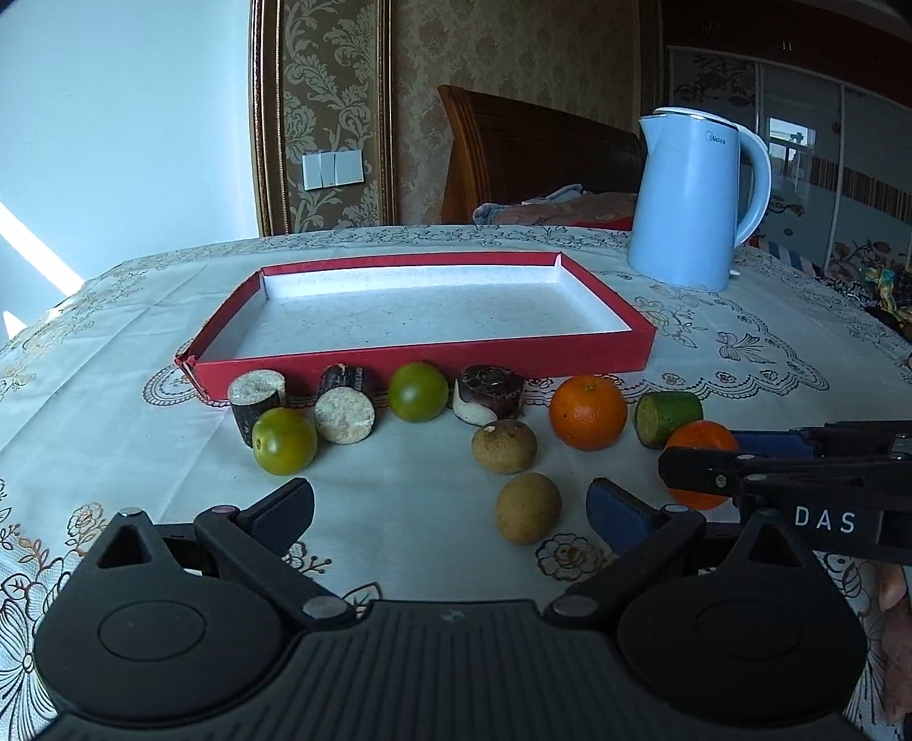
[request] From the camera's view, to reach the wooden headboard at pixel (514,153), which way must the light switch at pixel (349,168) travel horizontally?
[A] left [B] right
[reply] [B]
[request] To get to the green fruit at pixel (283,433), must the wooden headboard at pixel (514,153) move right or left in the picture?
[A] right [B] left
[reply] [B]
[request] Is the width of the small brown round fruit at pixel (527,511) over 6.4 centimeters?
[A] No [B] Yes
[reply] [A]
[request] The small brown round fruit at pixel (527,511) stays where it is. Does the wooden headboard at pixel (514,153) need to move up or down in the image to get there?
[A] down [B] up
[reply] [A]
